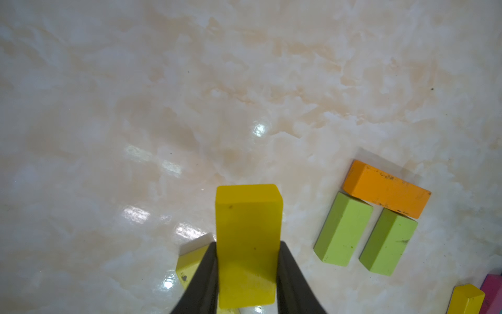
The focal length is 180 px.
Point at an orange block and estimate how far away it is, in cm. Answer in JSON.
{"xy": [370, 184], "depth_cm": 15.2}
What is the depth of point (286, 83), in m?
0.134
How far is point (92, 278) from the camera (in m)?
0.137
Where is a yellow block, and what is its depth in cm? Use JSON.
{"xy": [248, 205], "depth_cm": 7.4}
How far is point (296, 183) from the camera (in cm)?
15.4
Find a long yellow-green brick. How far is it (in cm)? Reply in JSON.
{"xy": [347, 219], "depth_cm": 15.4}
